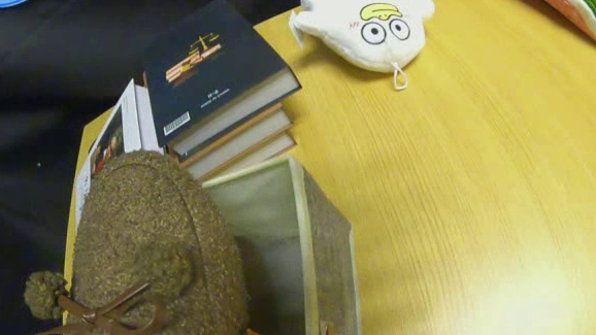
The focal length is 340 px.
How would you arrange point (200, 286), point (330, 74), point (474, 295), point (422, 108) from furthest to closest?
point (330, 74)
point (422, 108)
point (474, 295)
point (200, 286)

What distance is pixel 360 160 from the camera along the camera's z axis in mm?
390

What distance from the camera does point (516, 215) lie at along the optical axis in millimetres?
292

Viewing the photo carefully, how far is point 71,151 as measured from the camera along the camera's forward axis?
0.76 meters

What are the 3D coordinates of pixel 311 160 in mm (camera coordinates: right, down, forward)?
(17, -10, 414)

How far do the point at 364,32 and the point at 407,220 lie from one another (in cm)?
25.0

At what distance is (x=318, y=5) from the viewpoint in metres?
0.40

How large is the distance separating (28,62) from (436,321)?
870 mm

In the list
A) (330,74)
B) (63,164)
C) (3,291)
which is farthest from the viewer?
(63,164)

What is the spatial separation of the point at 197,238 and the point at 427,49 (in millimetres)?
451

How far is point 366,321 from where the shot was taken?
0.30m

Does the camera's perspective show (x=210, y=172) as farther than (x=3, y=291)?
No

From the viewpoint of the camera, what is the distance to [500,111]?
13.92 inches

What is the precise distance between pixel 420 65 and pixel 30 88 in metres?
0.78

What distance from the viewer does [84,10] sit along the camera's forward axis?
51.3cm

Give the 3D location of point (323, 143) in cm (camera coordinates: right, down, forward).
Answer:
(3.2, -3.4, 42.0)

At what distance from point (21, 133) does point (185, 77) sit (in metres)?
0.61

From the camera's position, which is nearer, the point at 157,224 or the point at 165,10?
the point at 157,224

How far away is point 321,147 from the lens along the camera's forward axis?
419 mm

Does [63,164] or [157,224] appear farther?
[63,164]

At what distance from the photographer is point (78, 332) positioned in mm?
91

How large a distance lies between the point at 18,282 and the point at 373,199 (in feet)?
2.93

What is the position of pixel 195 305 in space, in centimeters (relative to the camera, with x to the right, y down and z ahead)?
(-3.6, 5.8, 10.9)
